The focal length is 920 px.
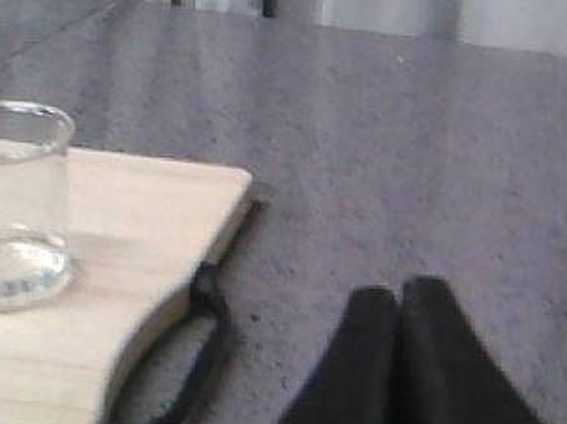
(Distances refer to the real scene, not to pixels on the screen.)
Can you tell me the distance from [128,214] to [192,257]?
4.5 centimetres

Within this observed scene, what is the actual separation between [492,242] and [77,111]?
258mm

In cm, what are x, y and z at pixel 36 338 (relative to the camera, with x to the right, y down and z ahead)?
(-8.0, 4.0, 32.5)

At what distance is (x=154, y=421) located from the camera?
299 millimetres

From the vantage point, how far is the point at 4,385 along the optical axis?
30.4cm

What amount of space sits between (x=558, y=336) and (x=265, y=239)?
13.7 centimetres

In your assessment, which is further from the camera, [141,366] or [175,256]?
[175,256]

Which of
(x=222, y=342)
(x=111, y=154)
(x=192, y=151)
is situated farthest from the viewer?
(x=192, y=151)

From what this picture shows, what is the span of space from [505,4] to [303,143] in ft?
0.907

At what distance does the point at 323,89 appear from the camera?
598mm

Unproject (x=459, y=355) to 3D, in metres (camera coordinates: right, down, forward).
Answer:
(0.018, 0.015, 0.094)

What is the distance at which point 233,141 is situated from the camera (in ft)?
1.702

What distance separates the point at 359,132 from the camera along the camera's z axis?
53.7 centimetres

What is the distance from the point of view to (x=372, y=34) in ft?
2.349

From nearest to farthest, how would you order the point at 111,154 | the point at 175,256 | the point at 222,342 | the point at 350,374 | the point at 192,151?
the point at 350,374 < the point at 222,342 < the point at 175,256 < the point at 111,154 < the point at 192,151

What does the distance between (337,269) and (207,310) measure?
0.066 meters

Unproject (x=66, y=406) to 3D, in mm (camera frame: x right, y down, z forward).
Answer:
(-63, 56, 295)

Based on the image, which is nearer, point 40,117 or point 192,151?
point 40,117

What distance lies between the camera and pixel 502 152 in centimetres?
52.0

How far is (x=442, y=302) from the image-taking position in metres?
0.107

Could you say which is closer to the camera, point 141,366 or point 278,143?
point 141,366

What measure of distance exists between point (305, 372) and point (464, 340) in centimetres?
24.7

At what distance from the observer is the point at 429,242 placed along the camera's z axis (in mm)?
424
